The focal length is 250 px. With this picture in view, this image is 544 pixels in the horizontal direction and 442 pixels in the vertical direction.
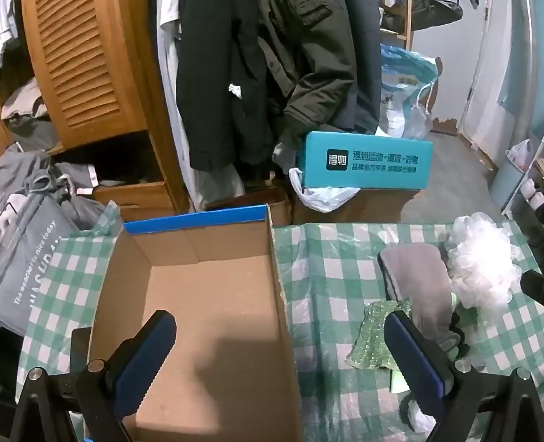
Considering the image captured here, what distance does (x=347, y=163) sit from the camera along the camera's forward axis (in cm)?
56.8

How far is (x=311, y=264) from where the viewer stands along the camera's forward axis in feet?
1.25

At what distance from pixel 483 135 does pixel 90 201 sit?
7.658ft

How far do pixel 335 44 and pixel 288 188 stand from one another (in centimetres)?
52.4

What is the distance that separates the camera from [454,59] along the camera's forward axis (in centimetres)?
110.1

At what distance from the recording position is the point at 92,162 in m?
0.86

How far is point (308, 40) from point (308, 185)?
350 mm

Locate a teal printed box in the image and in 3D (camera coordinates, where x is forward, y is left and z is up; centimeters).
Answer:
[366, 161], at (56.5, -22.5, 14.6)

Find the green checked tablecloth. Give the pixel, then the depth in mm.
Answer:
(321, 257), 392 mm

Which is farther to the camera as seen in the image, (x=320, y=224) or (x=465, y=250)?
(x=320, y=224)

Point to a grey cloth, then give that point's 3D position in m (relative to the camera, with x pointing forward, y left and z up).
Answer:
(421,282), at (0.308, -0.213, -0.085)

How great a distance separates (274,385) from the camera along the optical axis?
27.7 cm

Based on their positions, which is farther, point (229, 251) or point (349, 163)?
point (349, 163)

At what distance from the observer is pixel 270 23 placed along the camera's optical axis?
1.552 feet

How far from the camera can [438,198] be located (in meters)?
1.05

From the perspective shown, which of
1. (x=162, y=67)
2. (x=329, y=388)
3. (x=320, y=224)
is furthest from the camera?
(x=162, y=67)

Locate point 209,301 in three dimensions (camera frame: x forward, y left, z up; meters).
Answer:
(0.367, 0.097, -0.122)

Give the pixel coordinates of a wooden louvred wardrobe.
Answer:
(85, 51)

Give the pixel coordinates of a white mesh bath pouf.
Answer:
[482, 261]

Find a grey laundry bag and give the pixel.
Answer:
(20, 265)

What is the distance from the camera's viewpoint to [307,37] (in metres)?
0.45

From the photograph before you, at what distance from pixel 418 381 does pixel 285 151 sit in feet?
2.20

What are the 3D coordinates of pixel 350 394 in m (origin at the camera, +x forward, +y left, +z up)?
(0.252, -0.098, -0.217)
